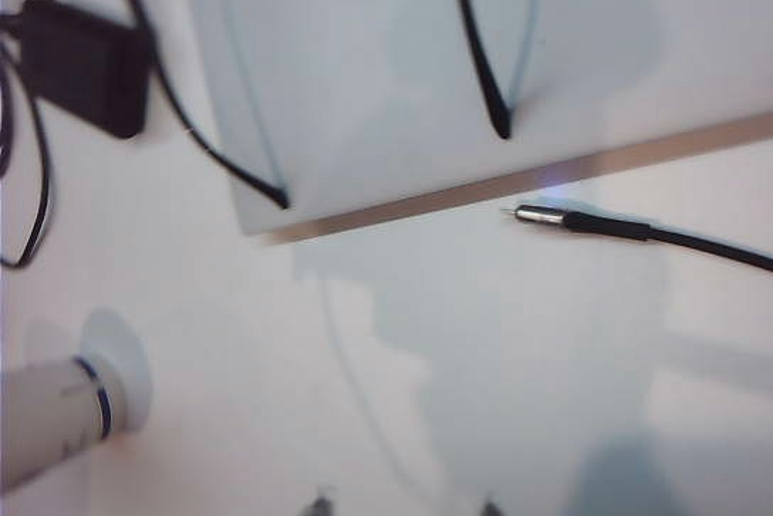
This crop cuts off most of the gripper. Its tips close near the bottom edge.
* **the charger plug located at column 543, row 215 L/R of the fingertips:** right
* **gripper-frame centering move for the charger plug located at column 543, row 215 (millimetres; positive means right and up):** [34, -23]
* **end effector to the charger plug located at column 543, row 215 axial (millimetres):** 136
